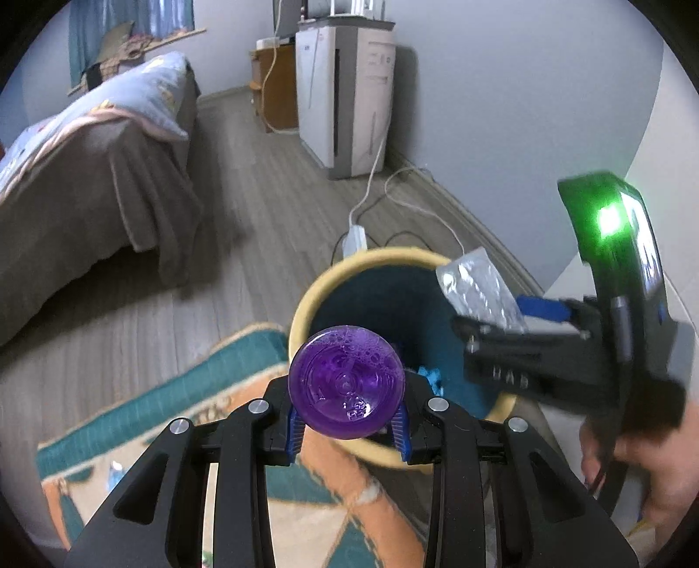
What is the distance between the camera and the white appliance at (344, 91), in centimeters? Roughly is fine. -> Depth: 65 cm.
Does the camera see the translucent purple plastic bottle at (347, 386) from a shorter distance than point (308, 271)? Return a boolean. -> True
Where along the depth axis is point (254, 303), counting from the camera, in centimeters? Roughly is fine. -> It's about 58 cm away.
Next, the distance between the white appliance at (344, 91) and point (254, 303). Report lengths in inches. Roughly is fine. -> Approximately 26 in.
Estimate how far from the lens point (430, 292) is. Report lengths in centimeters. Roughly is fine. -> Around 36 cm.
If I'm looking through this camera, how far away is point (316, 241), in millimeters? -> Estimated at 707 mm.
